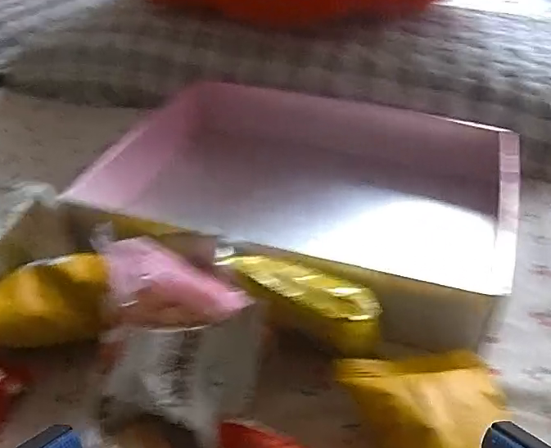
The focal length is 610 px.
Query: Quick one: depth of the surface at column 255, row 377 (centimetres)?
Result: 29.3 centimetres
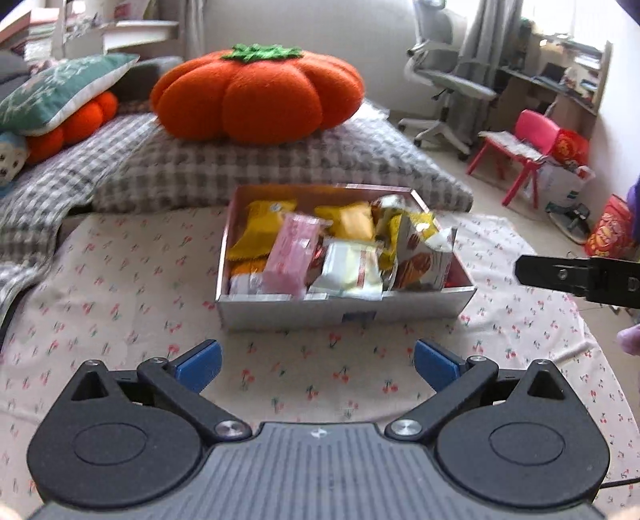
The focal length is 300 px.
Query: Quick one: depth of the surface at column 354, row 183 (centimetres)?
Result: 42.8 centimetres
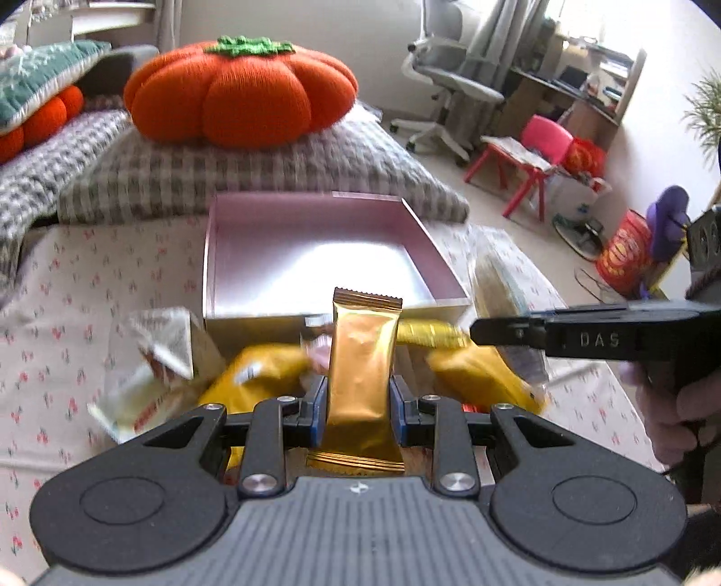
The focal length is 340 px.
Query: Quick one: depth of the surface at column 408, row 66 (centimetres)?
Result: 146.8 centimetres
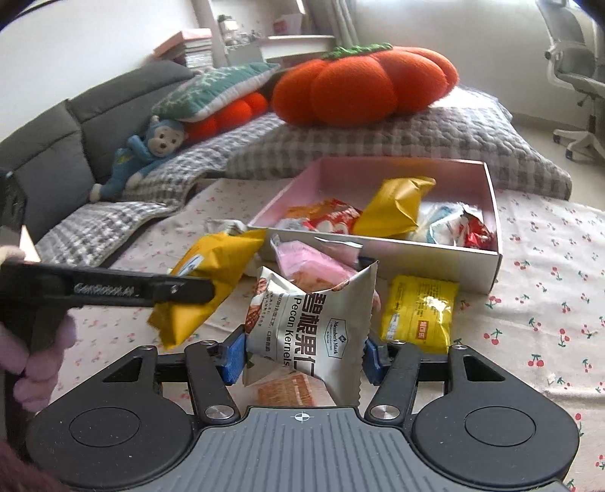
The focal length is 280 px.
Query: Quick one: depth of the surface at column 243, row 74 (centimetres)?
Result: 69.3 centimetres
